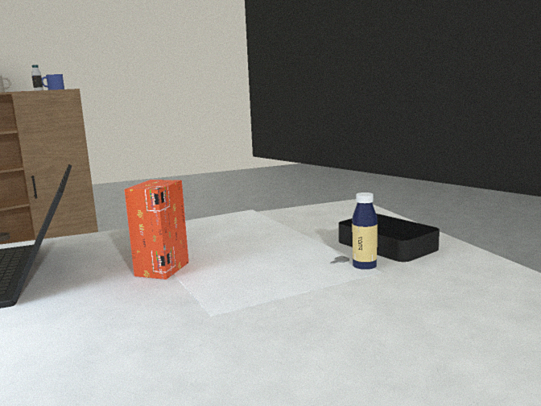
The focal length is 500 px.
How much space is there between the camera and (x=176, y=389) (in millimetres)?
583

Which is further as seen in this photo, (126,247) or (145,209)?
(126,247)

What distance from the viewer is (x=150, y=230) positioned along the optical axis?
897mm

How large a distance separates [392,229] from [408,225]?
1.84 inches

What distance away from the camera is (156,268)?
35.93 inches

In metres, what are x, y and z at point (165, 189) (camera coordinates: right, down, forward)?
(-0.190, -0.024, 0.897)

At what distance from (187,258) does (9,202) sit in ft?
6.779

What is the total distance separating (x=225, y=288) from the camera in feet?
2.823

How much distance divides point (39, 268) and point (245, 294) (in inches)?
18.06

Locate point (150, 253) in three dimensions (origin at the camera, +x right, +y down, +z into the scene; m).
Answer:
(-0.219, 0.092, 0.909)

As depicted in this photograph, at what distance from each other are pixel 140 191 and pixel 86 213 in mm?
2061

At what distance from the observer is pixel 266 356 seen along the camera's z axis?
0.646 metres

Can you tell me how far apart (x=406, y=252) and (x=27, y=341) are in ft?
2.174

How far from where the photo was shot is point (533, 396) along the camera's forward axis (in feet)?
1.793

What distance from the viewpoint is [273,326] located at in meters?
0.724

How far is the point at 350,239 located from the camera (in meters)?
1.050

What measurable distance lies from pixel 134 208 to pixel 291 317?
0.354 meters

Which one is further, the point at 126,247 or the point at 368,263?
the point at 126,247

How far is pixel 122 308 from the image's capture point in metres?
0.802

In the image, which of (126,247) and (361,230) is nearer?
(361,230)

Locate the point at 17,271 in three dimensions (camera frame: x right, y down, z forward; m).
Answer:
(-0.491, 0.134, 0.955)
